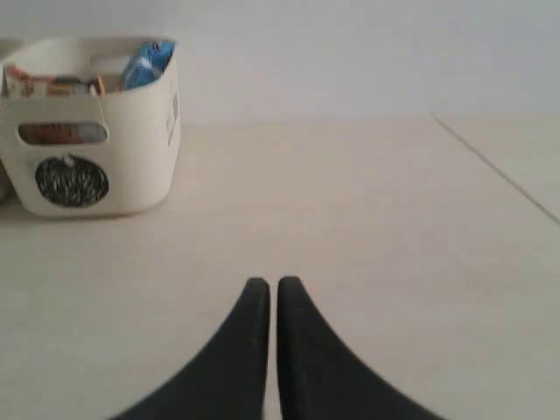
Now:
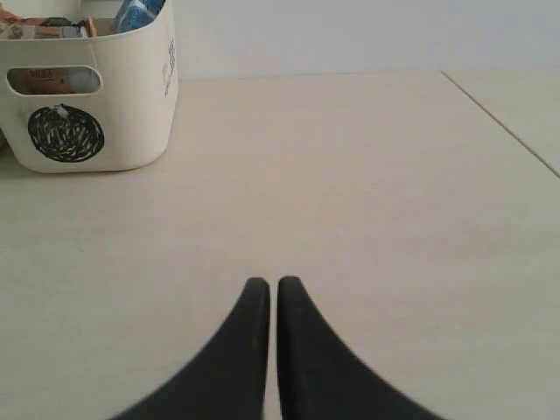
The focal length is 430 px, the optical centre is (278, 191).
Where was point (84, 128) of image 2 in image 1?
[89, 176]
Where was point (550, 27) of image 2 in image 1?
[539, 76]
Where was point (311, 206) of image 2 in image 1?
[307, 252]
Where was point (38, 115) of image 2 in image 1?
[45, 164]
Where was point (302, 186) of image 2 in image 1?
[298, 232]
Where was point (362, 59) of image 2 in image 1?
[358, 106]
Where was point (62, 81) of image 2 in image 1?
[70, 133]
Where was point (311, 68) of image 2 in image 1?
[309, 115]
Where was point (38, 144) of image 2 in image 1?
[44, 191]
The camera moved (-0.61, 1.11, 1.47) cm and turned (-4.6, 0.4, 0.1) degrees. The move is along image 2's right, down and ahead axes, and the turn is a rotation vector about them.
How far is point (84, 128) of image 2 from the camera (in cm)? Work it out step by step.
Match in image 1: (89, 176)
Lens distortion: small
Corrected for the turn = (89, 176) rotated by (4.6, -0.4, -0.1) degrees = (84, 141)
Parallax in y = 141 − 128 = 13 px
Pixels from centre = 141 − 191 = -50 px
Depth = (focal length × move down − pixels from centre × move ahead) ÷ parallax = (430 × 1.11 − (-50) × 1.47) ÷ 13 = (477.3 − (-73.5)) ÷ 13 = 550.8 ÷ 13 = 42.4 cm
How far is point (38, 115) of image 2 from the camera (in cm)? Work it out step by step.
Match in image 1: (45, 164)
Lens distortion: small
Corrected for the turn = (45, 164) rotated by (4.6, -0.4, -0.1) degrees = (39, 129)
Parallax in y = 129 − 115 = 14 px
Pixels from centre = 129 − 191 = -62 px
Depth = (focal length × move down − pixels from centre × move ahead) ÷ parallax = (430 × 1.11 − (-62) × 1.47) ÷ 14 = (477.3 − (-91.14)) ÷ 14 = 568.44 ÷ 14 = 40.6 cm
